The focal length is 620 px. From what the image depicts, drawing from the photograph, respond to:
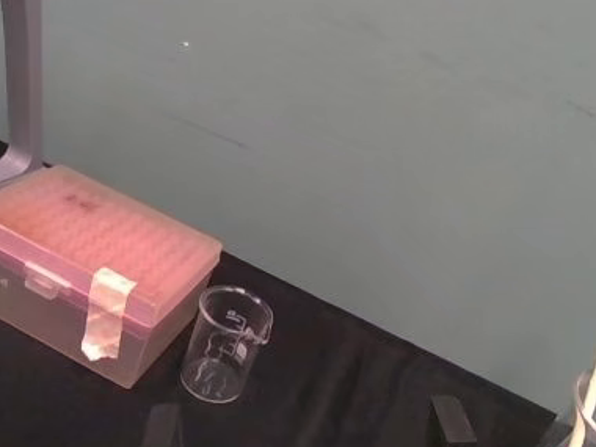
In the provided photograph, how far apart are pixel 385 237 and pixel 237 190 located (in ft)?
0.601

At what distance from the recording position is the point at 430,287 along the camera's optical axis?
712mm

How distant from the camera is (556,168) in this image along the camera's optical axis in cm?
62.8

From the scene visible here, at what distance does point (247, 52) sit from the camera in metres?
0.678

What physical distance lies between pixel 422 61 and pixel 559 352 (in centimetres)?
35.0

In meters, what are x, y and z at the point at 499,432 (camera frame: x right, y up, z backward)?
(0.121, -0.126, -0.382)

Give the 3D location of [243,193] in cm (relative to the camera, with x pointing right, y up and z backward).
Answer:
(-6.5, 3.6, -74.1)

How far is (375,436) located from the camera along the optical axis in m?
0.342

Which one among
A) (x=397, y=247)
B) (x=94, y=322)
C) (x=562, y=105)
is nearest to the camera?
(x=94, y=322)

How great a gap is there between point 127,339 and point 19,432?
6.0 cm

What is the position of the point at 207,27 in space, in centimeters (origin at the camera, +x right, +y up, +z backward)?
(-10.1, 21.9, -68.0)

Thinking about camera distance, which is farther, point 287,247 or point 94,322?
point 287,247

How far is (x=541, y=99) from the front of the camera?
2.000ft

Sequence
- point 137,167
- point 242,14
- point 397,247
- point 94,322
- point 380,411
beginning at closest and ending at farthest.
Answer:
1. point 94,322
2. point 380,411
3. point 242,14
4. point 397,247
5. point 137,167

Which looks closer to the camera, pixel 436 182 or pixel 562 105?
pixel 562 105

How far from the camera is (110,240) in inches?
12.73

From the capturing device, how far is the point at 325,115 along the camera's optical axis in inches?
26.70

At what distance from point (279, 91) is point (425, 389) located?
0.397m

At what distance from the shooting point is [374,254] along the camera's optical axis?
71.9cm

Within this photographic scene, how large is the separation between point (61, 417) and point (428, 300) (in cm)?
50.9

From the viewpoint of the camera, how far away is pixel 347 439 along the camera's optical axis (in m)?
0.332

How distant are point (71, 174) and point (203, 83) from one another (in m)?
0.371
